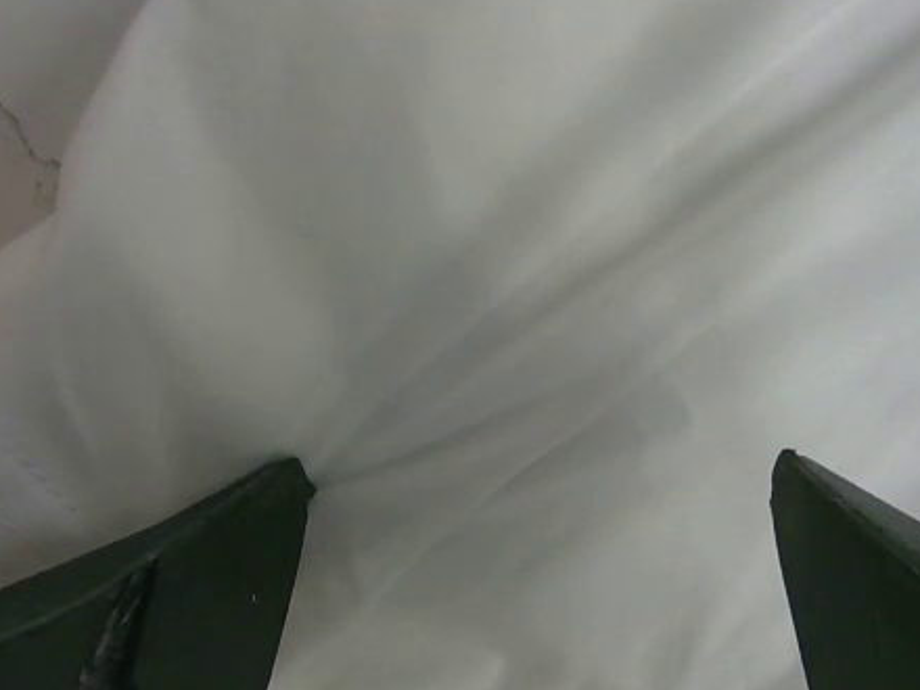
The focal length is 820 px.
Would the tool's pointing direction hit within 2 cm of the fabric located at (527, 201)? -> No
